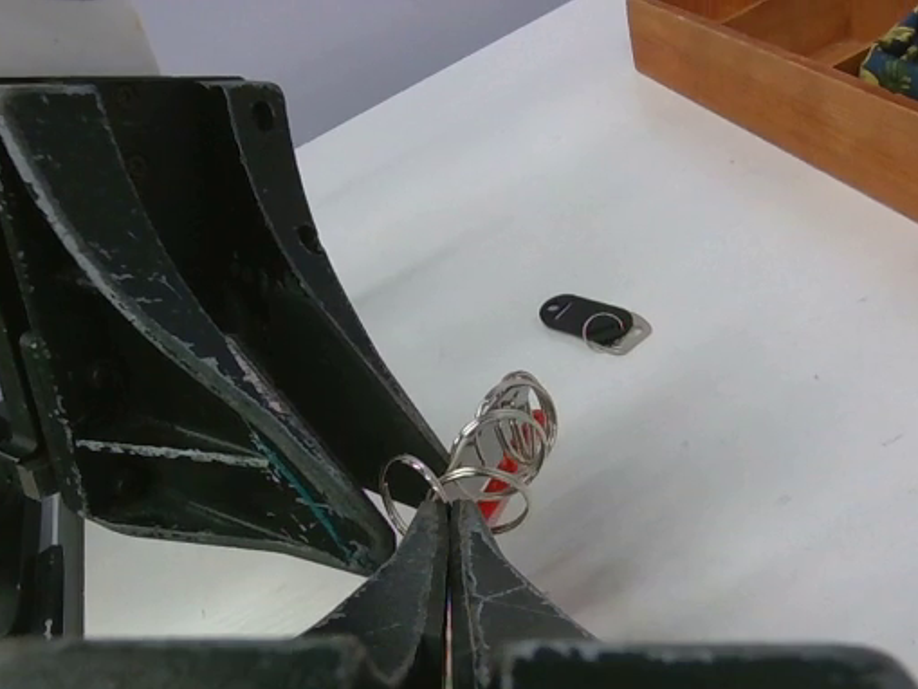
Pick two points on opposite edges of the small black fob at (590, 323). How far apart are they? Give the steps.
True size ≈ 5.3 cm
Edges: (539, 309), (644, 338)
Apparent size = √((644 - 539)² + (338 - 309)²) = 109 px
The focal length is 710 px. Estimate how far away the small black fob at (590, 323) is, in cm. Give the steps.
Distance = focal length · true size / apparent size = 710 · 5.3 / 109 = 34.5 cm
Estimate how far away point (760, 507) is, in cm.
24.7
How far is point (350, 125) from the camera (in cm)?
56.3
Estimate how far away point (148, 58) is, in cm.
17.2
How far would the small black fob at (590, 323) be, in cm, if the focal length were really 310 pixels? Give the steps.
Distance = focal length · true size / apparent size = 310 · 5.3 / 109 = 15.1 cm
